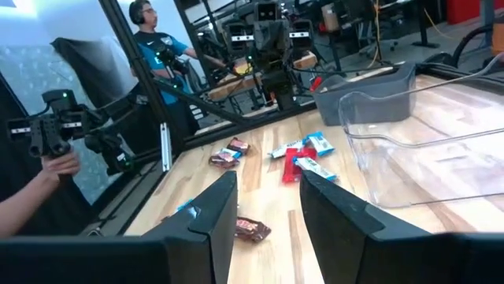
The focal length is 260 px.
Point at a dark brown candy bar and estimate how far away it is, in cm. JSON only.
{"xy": [253, 231], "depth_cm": 34.0}
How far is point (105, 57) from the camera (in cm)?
302.0
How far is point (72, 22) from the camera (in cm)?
294.1
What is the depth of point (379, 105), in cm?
50.2
